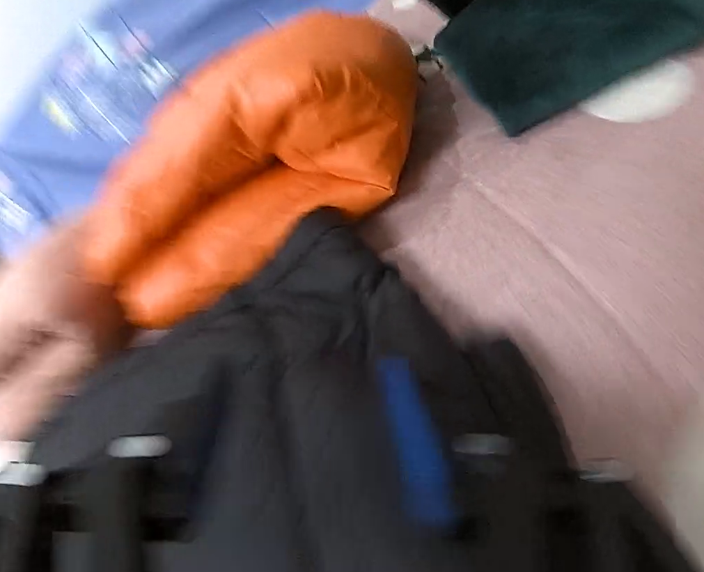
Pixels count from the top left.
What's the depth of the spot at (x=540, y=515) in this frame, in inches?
2.5 in
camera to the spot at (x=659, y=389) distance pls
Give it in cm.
9.6 cm
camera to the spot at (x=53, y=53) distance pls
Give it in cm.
77.9 cm
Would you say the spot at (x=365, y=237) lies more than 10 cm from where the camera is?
yes
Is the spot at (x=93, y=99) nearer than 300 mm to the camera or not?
no
